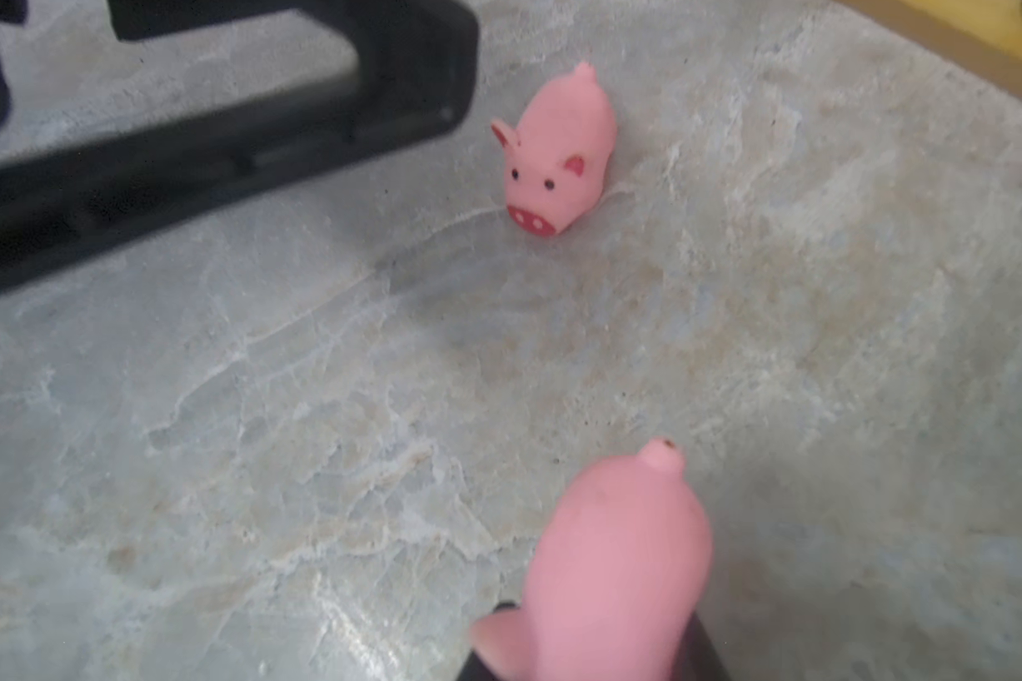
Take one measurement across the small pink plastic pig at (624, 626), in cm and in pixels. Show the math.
Physical size: about 3.1 cm
Endpoints: (495, 675), (699, 598)
Apparent size = sqrt((699 - 495)^2 + (675 - 598)^2) = 218 px
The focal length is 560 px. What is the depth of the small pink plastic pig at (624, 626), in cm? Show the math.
Depth = focal length * physical size / apparent size = 560 * 3.1 / 218 = 8.0 cm
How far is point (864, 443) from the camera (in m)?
0.145
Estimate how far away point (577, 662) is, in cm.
7.6
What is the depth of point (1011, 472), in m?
0.137
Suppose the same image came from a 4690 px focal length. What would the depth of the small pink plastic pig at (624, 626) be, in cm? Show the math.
Depth = focal length * physical size / apparent size = 4690 * 3.1 / 218 = 66.7 cm
